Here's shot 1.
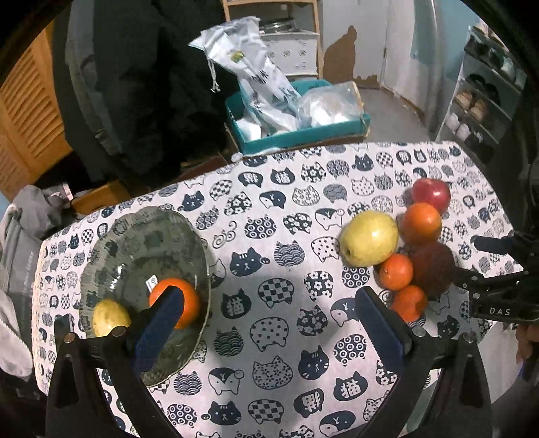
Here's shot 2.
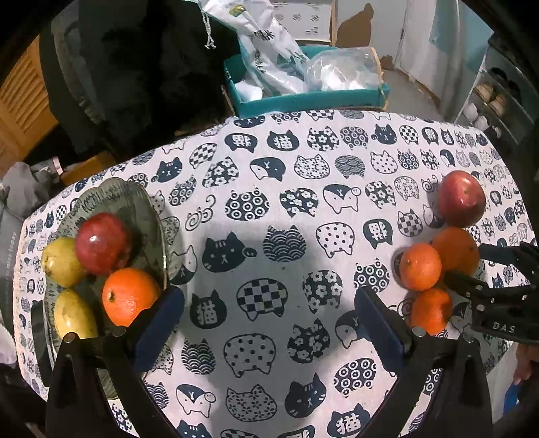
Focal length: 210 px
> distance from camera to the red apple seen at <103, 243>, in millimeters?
about 155 millimeters
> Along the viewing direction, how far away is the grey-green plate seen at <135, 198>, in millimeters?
about 221 millimeters
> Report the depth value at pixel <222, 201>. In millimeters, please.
about 195 millimeters
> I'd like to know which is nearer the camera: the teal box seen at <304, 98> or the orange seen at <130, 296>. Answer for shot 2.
the orange
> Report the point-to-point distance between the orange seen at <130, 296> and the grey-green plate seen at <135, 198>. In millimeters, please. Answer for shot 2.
about 138 millimeters
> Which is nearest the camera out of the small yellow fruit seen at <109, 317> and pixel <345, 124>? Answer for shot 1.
the small yellow fruit seen at <109, 317>
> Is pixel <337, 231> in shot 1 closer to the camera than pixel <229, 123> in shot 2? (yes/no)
no
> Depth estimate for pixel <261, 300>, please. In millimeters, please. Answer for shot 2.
about 158 millimeters
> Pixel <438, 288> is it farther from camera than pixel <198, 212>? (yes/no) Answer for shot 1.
no
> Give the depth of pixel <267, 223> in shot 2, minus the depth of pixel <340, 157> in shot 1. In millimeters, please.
-140 millimeters
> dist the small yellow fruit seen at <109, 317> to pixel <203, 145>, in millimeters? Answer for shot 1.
about 620 millimeters
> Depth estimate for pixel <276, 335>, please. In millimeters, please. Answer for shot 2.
about 145 millimeters
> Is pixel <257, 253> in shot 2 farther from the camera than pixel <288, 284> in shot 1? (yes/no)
no
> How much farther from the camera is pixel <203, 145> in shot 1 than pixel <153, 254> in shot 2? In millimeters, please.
461 millimeters
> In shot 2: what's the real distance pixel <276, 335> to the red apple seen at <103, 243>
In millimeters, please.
about 182 millimeters
